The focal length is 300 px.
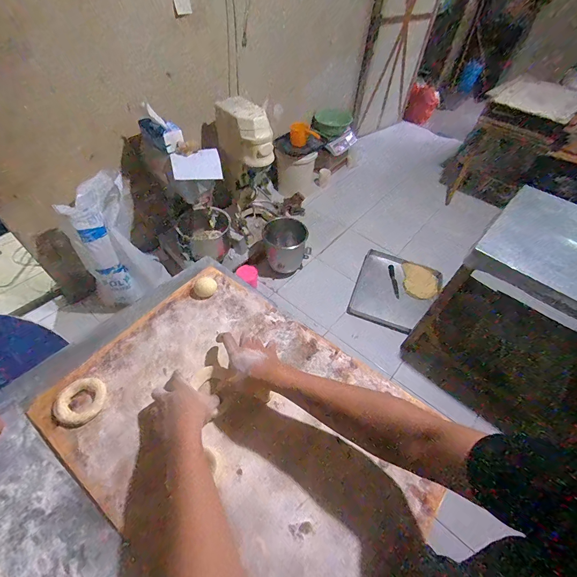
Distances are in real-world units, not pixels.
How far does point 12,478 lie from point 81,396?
0.140 metres

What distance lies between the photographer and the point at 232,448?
492mm

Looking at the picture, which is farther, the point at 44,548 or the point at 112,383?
the point at 112,383

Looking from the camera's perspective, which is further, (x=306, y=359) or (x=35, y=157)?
(x=35, y=157)

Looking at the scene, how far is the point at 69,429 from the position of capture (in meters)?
0.504

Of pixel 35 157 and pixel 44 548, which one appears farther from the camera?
pixel 35 157

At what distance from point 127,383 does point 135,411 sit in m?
0.057

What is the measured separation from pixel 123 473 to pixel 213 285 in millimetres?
381

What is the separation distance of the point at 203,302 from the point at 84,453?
1.084ft

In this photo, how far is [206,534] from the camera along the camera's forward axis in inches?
12.58

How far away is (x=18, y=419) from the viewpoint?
520 millimetres

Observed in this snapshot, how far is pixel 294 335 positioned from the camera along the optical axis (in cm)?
63.0

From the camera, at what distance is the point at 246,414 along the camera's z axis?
52.8 cm

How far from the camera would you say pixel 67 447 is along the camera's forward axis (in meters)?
0.491

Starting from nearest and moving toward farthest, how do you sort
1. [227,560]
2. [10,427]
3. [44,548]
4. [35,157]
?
[227,560], [44,548], [10,427], [35,157]

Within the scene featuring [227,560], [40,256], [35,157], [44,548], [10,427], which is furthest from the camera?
[40,256]

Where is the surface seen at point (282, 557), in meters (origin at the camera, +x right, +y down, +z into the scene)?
(-0.008, 0.366, 0.412)

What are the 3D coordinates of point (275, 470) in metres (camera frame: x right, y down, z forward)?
(-0.020, 0.285, 0.476)

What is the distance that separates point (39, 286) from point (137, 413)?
195.3 centimetres

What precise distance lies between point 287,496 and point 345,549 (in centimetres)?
10.1

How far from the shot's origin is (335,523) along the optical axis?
1.432 ft

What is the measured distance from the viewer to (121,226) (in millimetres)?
1580

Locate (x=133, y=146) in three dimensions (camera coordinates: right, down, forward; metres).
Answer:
(-0.762, -0.701, 1.492)
